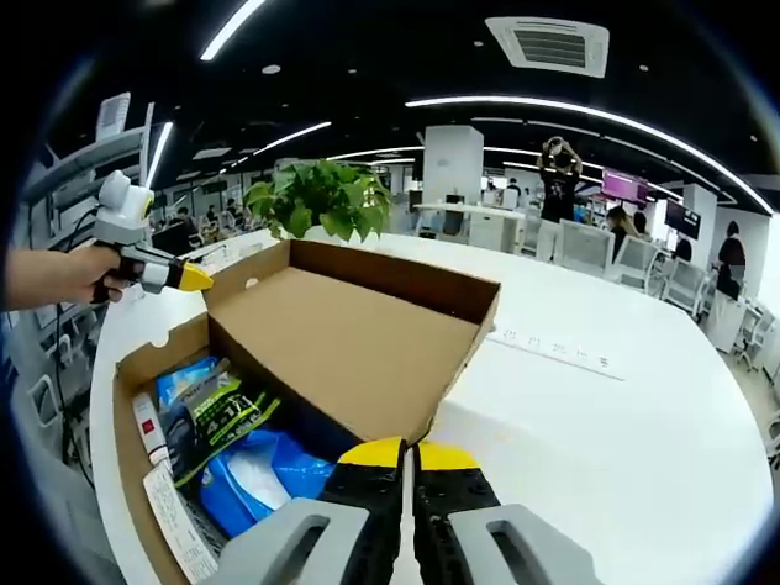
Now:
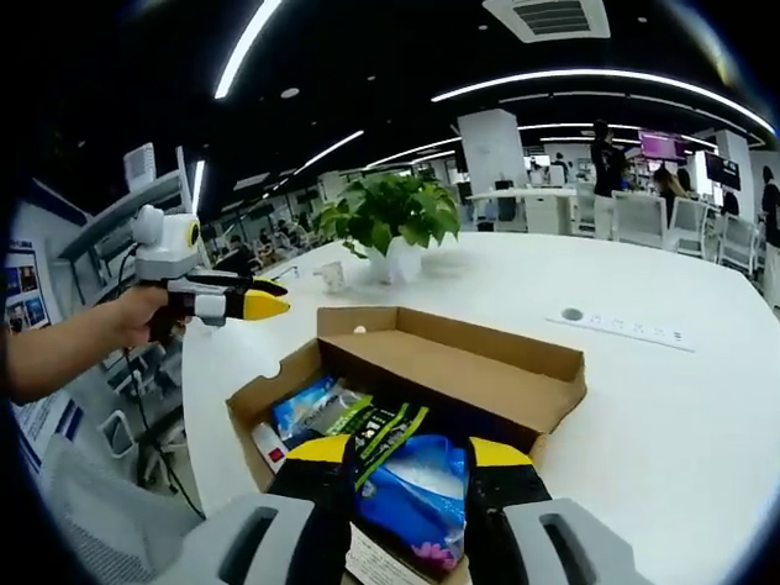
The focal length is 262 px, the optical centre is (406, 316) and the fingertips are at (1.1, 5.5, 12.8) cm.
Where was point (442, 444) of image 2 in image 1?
[274, 444]
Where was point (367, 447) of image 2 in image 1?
[217, 433]
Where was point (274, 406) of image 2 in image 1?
[159, 378]
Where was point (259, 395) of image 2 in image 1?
[146, 363]
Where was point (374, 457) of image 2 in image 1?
[219, 444]
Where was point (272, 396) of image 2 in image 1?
[158, 367]
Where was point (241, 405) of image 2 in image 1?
[128, 370]
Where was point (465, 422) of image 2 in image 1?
[311, 423]
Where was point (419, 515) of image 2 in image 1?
[244, 517]
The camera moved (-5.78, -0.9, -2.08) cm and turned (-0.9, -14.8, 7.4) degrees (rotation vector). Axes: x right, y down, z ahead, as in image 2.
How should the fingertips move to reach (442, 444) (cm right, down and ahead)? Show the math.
Match in image 1: (274, 444)
Lens distortion: too large to triangulate
Depth ≈ 17.2 cm
Right of the camera ≈ 2.6 cm
Down from the camera ≈ 9.3 cm
Offset = (right, down, depth) − fingertips = (2.6, 9.3, 17.2) − (1.1, 5.5, 12.8) = (1.5, 3.8, 4.4) cm
Is that point where the fingertips would close? no
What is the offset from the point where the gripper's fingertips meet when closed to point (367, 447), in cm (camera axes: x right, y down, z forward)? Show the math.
Match in image 1: (217, 433)
Lens distortion: too large to triangulate
Depth ≈ 20.4 cm
Right of the camera ≈ -3.3 cm
Down from the camera ≈ 11.3 cm
Offset = (right, down, depth) − fingertips = (-3.3, 11.3, 20.4) − (1.1, 5.5, 12.8) = (-4.4, 5.8, 7.6) cm
Is that point where the fingertips would close? no
